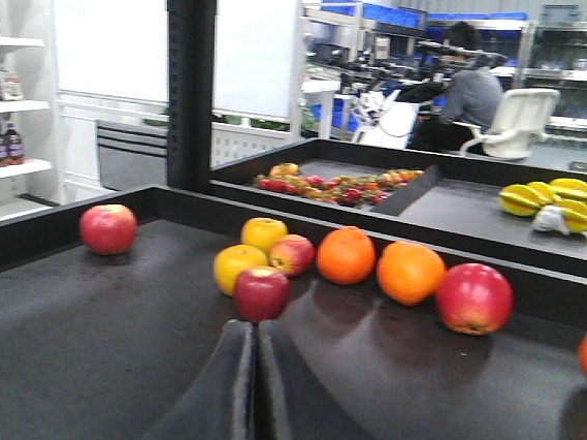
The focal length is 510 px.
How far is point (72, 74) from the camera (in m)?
2.224
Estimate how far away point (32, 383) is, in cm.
56.5
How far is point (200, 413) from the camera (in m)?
0.078
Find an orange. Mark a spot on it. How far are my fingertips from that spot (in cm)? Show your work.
Where the fingertips would meet: at (254, 359), depth ≈ 12.0 cm
Orange: at (345, 253), depth ≈ 80.6 cm
Forward = object depth - fingertip depth = 80.6 - 12.0 = 68.6 cm
Right of the fingertips ≈ 14.3 cm
Down from the fingertips ≈ 0.4 cm
Distance = √(forward² + right² + down²) = √(68.6² + 14.3² + 0.4²) = 70.1 cm
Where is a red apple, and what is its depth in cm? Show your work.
Location: (474, 293)
Edge pixels: (474, 263), (474, 334)
Apparent size = 334 - 263 = 71 px
Real size ≈ 9.4 cm
Depth = focal length · real size / apparent size = 510 · 9.4 / 71 = 67.5 cm
